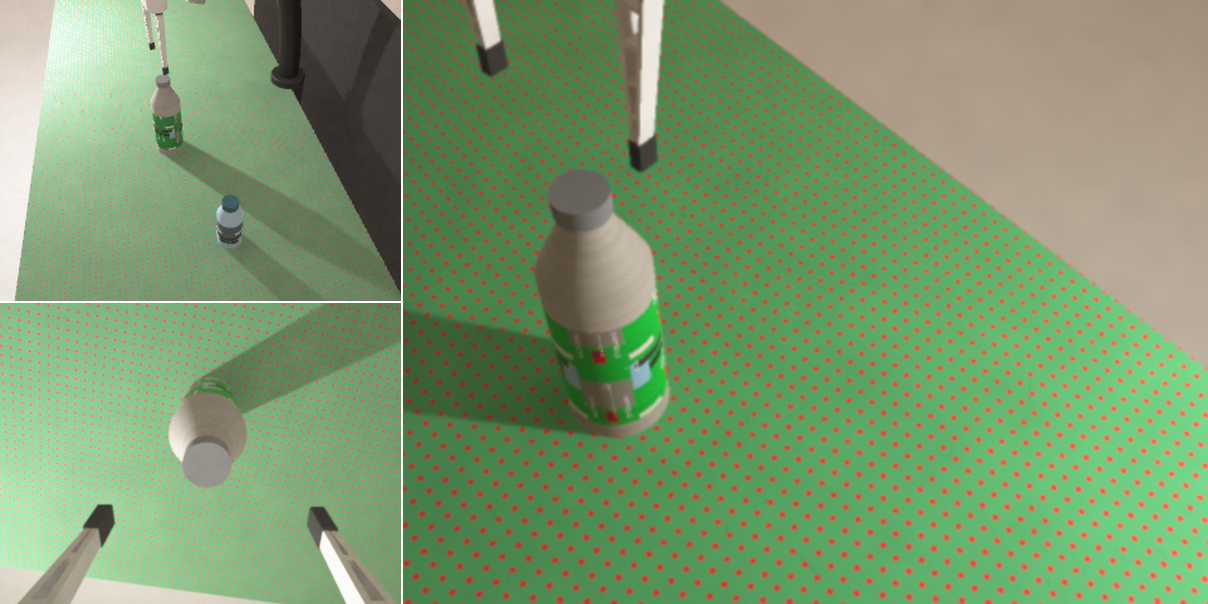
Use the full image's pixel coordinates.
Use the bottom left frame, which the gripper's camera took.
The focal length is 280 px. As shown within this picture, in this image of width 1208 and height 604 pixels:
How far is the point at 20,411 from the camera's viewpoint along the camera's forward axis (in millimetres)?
354

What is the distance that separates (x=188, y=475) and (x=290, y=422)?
22.0 centimetres

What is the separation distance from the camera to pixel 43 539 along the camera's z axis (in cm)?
42.7

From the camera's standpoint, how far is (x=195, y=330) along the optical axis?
309mm

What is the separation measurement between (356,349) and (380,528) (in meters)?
0.264

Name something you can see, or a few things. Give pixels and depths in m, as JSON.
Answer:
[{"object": "bottle", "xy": [208, 420], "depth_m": 0.190}]

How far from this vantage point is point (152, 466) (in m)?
0.376

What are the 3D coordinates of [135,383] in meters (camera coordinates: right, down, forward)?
(-0.079, -0.084, 0.335)

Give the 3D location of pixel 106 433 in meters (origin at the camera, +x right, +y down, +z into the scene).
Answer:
(-0.120, -0.027, 0.360)

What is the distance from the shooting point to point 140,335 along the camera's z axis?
314 millimetres

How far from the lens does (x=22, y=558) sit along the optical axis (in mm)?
442

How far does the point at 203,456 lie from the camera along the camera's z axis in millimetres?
165

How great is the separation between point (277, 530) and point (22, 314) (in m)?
0.422

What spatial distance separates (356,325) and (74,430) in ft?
1.187

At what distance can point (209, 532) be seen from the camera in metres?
0.413
